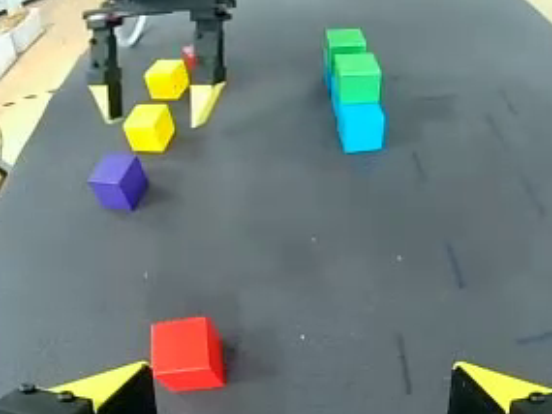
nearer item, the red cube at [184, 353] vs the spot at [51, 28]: the red cube at [184, 353]
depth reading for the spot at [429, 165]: 11.6 in
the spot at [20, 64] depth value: 95.2 in
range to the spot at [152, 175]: 12.6 in
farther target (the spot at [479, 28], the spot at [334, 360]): the spot at [479, 28]
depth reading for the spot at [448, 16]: 18.4 in
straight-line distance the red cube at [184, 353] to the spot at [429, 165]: 8.6 in
